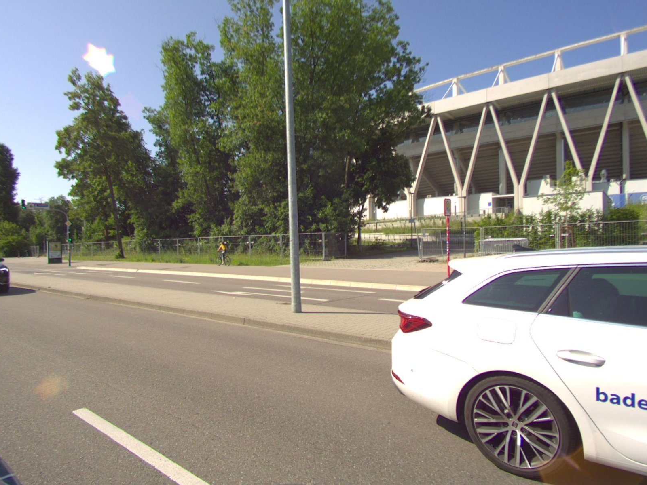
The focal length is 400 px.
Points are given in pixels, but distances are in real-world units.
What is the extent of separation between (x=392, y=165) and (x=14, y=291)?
35713mm

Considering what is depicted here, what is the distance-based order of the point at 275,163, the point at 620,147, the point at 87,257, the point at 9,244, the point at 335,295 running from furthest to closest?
the point at 9,244 → the point at 620,147 → the point at 87,257 → the point at 275,163 → the point at 335,295

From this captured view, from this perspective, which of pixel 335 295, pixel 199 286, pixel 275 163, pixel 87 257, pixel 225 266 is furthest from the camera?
pixel 87 257

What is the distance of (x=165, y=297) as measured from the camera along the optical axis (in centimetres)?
1125

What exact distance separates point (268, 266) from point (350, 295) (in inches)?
577

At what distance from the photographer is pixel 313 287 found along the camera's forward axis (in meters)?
16.1

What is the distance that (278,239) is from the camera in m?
32.4

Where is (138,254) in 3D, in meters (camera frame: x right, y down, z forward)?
(-21.69, 1.31, 45.74)

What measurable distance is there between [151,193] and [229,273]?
89.7 ft

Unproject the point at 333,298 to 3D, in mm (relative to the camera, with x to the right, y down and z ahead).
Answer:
(282, 1640, 12144)

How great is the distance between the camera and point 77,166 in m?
41.3

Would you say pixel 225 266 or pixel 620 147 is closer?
pixel 225 266

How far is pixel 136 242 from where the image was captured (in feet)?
164

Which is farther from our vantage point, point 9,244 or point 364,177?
point 9,244

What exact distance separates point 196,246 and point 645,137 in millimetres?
65807

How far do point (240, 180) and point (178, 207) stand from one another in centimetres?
814

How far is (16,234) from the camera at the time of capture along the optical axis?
247 feet

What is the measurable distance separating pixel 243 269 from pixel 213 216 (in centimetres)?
1490

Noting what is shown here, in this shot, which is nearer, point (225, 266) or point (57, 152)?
point (225, 266)

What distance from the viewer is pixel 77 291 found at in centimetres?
1315

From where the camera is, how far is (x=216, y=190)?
3919cm

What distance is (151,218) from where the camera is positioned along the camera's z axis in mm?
44523

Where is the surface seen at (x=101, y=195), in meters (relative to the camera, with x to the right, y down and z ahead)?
(-29.04, -5.95, 50.72)
